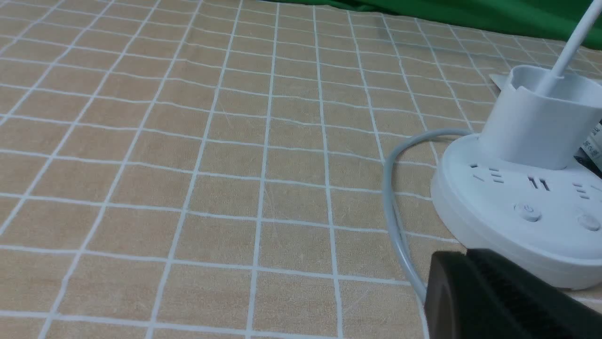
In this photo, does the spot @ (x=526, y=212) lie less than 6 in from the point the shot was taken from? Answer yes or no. No
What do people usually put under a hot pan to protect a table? A trivet
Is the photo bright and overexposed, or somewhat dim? Somewhat dim
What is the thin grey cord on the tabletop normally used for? A cord like that is normally used to carry electrical power to a device.
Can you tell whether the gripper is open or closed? No, too little of it is visible
